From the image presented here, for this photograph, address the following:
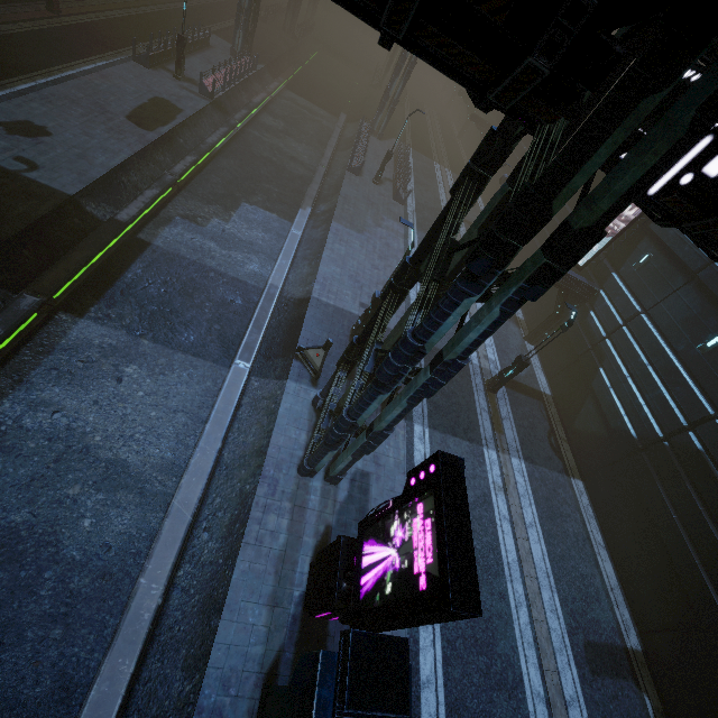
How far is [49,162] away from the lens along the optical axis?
576 inches

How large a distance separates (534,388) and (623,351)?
4.53m

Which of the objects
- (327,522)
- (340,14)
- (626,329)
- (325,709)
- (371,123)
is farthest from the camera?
(340,14)

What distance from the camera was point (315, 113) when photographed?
3528cm

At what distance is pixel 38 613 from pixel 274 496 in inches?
216

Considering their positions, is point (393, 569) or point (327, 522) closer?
point (393, 569)

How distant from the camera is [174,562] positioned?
887 centimetres

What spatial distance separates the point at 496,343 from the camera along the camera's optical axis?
841 inches

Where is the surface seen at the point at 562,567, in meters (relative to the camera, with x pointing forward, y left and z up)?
(13.50, -7.66, -7.83)

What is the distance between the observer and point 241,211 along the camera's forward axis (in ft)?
66.2

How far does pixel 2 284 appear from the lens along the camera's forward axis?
11539mm

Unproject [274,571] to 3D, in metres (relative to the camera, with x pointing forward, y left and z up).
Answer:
(9.36, 2.21, -5.54)

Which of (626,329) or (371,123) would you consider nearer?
(626,329)

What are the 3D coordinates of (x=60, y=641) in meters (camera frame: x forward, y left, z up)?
(7.79, 6.49, -6.12)

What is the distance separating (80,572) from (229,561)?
3.38m

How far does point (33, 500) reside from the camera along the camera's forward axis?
8977 millimetres

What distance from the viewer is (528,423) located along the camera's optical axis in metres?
18.0

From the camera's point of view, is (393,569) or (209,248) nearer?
(393,569)

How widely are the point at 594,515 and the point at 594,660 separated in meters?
5.82

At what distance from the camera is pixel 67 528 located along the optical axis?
29.3 ft

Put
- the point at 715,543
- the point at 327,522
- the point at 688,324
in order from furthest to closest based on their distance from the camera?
the point at 688,324 > the point at 715,543 > the point at 327,522

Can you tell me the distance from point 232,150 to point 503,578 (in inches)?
1088

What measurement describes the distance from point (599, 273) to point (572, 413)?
819cm
